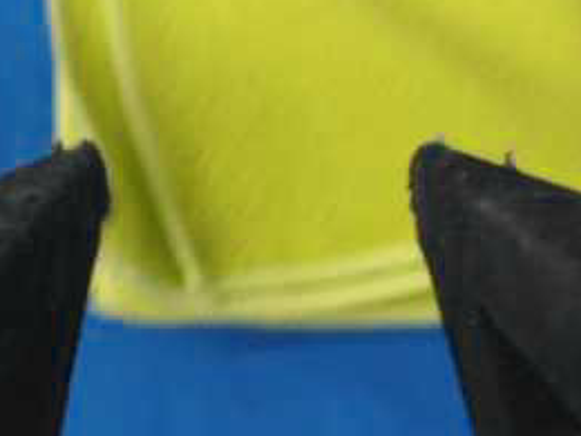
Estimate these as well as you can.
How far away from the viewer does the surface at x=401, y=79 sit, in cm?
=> Approximately 37.7 centimeters
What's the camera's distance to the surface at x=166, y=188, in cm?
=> Approximately 37.1 centimeters
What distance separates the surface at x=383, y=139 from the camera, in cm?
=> Approximately 37.1 centimeters
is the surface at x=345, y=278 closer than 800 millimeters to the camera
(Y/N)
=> Y
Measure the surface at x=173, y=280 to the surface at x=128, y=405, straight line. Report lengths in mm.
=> Approximately 33 millimeters
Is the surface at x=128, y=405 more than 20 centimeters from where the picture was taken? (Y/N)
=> Y
